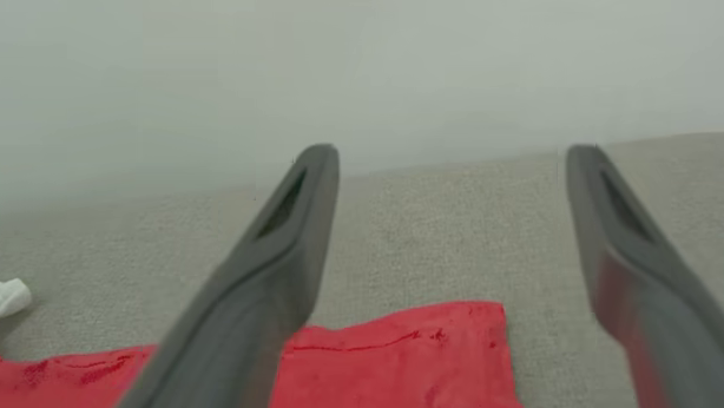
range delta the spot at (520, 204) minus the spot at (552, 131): -221mm
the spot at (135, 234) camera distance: 464mm
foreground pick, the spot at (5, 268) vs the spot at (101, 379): The spot at (101, 379)
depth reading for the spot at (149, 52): 610mm
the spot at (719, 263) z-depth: 312mm
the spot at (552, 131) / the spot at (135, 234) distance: 422mm
